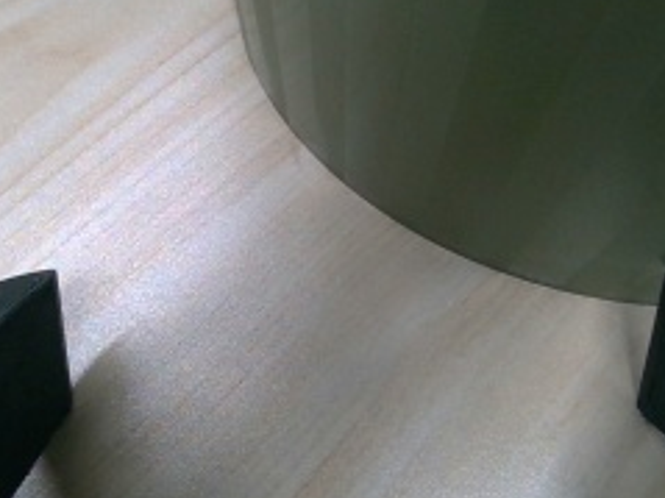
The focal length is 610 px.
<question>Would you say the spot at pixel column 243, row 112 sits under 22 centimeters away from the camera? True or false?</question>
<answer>true</answer>
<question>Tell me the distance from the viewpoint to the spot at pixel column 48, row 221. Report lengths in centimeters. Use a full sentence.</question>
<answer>The distance between the lens and the spot at pixel column 48, row 221 is 10.9 centimeters.</answer>
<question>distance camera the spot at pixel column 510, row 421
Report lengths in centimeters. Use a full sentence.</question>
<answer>From the viewpoint of this photo, the spot at pixel column 510, row 421 is 9.7 centimeters away.</answer>
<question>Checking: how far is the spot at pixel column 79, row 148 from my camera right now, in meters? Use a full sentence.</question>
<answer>The z-distance from the camera to the spot at pixel column 79, row 148 is 0.117 meters.</answer>
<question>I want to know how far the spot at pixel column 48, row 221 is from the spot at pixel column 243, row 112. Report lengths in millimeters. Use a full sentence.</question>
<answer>Taking depth into account, the spot at pixel column 48, row 221 and the spot at pixel column 243, row 112 are 43 millimeters apart.</answer>
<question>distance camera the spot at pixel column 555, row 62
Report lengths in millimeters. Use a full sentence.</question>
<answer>The estimated depth of the spot at pixel column 555, row 62 from the camera is 65 millimeters.</answer>
